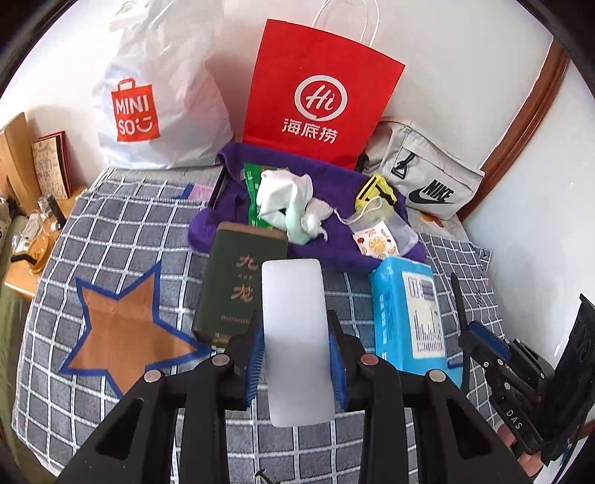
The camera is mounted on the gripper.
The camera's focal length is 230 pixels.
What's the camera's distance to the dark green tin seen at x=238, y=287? roughly 7.9 inches
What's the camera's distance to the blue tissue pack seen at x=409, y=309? roughly 9.7 inches
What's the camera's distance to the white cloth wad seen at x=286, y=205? roughly 11.9 inches
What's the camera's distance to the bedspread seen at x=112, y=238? roughly 9.6 inches
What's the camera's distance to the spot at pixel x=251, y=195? roughly 12.5 inches
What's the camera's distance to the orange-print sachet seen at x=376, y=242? roughly 13.8 inches
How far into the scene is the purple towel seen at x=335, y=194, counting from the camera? roughly 15.9 inches
